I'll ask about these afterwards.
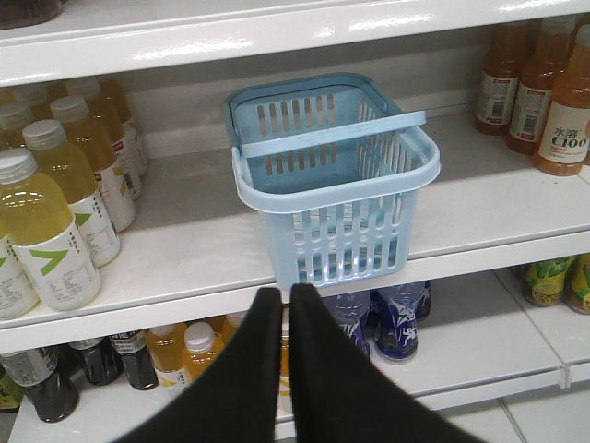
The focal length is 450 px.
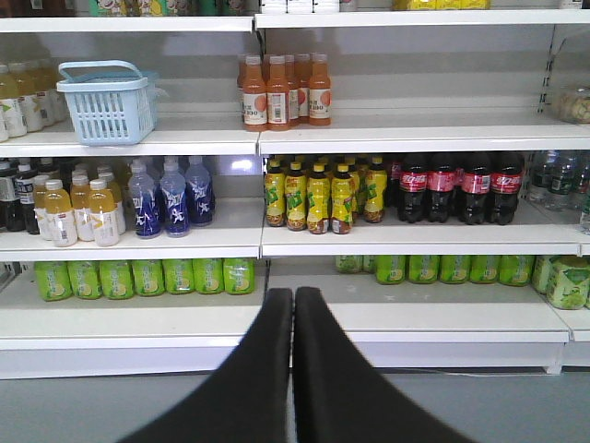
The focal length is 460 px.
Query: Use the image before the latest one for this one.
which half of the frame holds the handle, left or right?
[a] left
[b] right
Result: [b]
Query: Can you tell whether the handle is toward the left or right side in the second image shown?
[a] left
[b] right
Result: [a]
